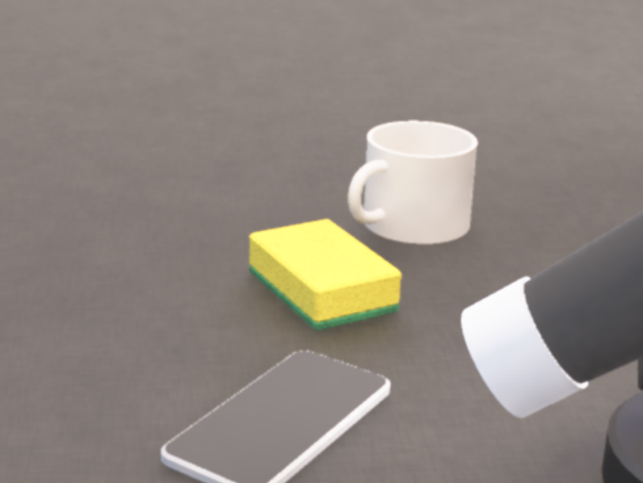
What's the camera-distance offset of the mug at pixel (416, 183) beyond the phone at pixel (274, 424)?
Answer:
25.0 cm
How far is point (394, 104) from me, looking through this camera?
Answer:
133.3 cm
Where along the depth axis is the sponge at pixel (324, 273), counting from the camera?
Answer:
85.0 cm
Ranking point (398, 183) and point (393, 460) by distance from the camera, which comes out farther?
Answer:
Point (398, 183)
Does the camera see point (480, 205) at a greater distance than point (326, 404)? Return a boolean.
Answer:
True
Which of point (452, 267) and point (563, 382) is at the greater distance from the camera?
Answer:
Point (452, 267)
